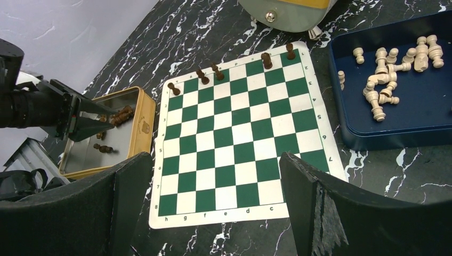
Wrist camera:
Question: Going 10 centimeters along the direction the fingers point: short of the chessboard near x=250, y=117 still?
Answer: Yes

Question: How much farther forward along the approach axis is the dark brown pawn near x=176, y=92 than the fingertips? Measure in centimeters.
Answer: 32 centimeters

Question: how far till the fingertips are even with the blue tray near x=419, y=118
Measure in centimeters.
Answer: 14 centimeters

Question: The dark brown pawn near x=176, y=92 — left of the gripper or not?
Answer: Yes

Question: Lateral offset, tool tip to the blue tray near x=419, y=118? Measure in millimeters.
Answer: Right 290 millimeters

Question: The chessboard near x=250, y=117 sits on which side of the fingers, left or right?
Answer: Right

